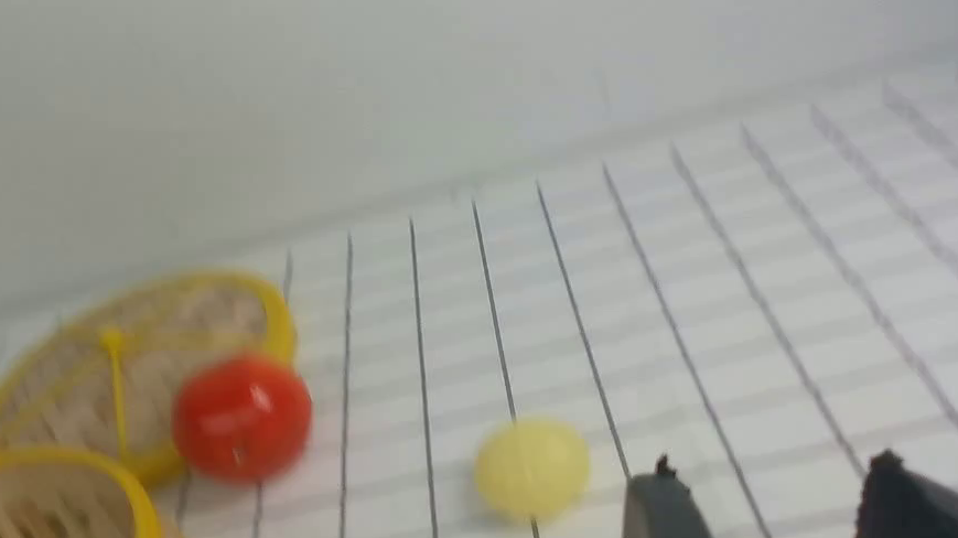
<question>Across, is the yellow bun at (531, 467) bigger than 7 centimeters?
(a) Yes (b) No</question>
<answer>(b) No</answer>
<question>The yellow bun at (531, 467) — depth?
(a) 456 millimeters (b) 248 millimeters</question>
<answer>(a) 456 millimeters</answer>
